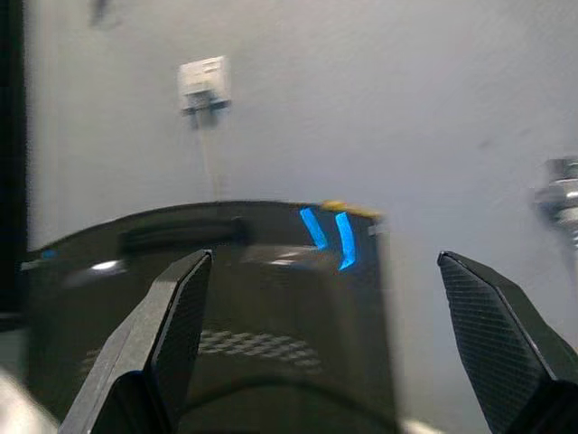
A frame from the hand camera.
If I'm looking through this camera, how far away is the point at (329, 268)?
368 millimetres.

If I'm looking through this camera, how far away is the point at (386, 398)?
342 millimetres.

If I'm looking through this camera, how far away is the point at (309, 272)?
371 millimetres.

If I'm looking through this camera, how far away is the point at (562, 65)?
505 millimetres.

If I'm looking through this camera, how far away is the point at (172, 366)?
77 millimetres.

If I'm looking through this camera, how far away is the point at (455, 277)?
103 millimetres.

